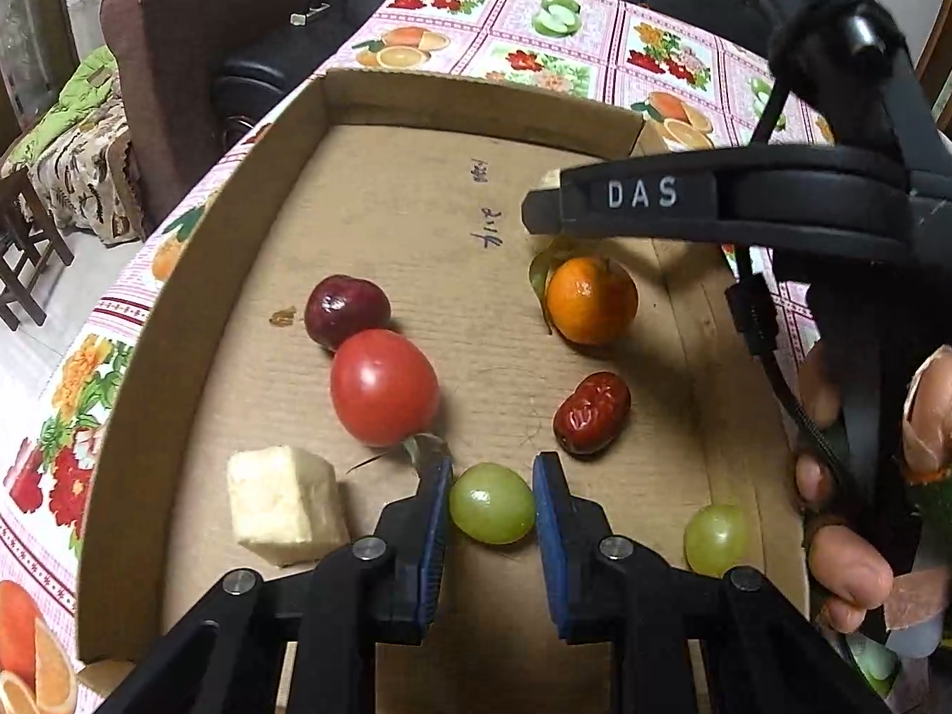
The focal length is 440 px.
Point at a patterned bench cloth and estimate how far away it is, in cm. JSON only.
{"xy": [561, 31], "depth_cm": 33.5}
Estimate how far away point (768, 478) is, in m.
0.119
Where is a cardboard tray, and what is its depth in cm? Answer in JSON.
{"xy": [160, 329], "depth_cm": 11.2}
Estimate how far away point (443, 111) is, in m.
0.231
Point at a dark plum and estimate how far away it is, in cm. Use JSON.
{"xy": [344, 313], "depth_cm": 13.4}
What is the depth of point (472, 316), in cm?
16.6
